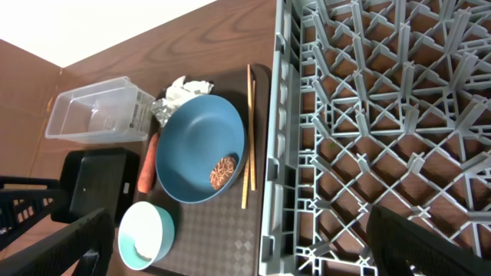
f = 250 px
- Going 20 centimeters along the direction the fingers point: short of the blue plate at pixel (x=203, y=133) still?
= Yes
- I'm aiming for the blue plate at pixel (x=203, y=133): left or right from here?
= left
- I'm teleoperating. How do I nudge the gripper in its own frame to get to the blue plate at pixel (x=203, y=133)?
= Left: 8.4 centimeters, down: 13.5 centimeters, forward: 39.5 centimeters
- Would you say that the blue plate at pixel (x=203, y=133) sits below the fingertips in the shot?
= No
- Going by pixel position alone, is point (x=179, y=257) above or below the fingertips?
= Below
